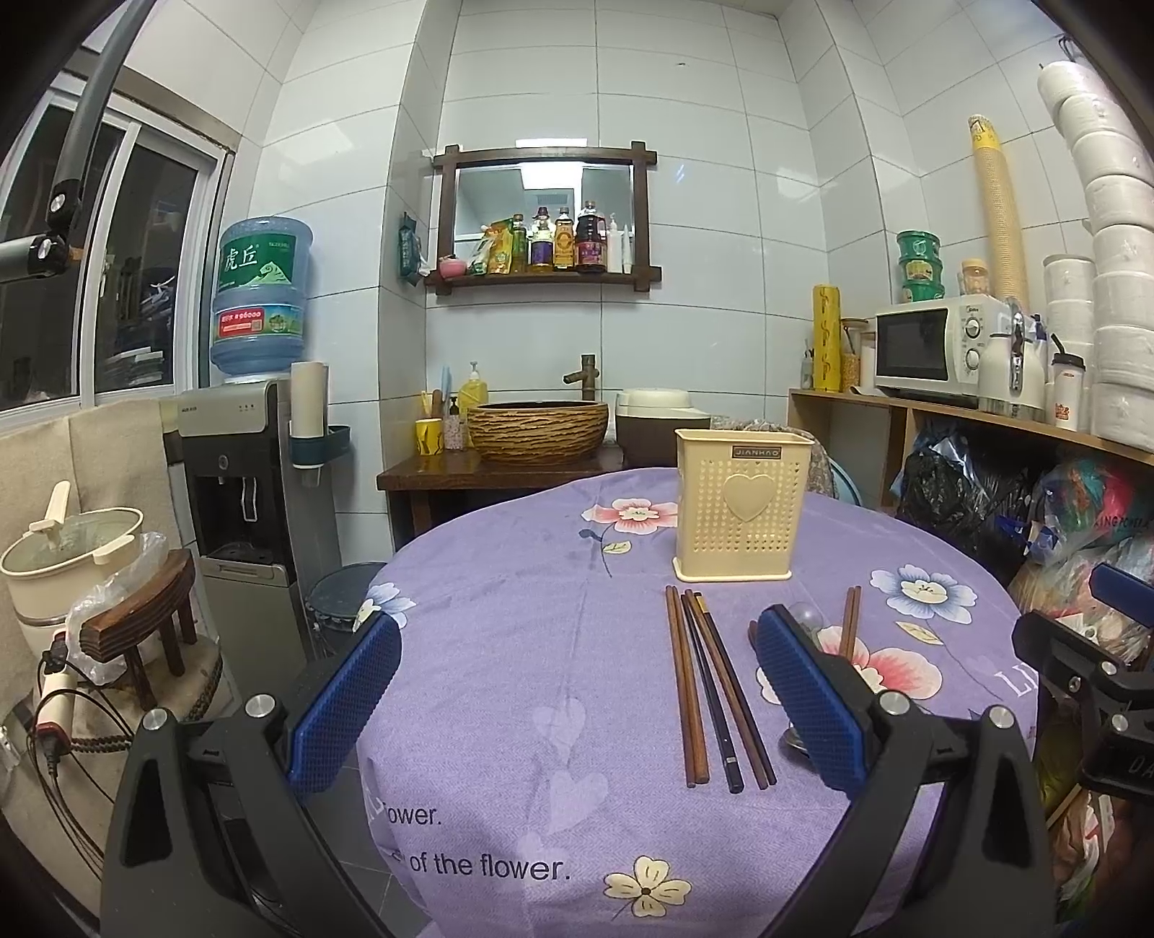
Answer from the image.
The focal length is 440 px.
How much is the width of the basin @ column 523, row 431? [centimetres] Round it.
About 15 centimetres
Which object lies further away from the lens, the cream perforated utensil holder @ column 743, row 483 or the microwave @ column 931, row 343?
The microwave
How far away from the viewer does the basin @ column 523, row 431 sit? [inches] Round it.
About 41 inches
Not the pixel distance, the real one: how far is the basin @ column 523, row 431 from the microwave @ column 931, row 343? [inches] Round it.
About 42 inches
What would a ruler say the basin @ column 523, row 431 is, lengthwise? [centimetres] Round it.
About 35 centimetres
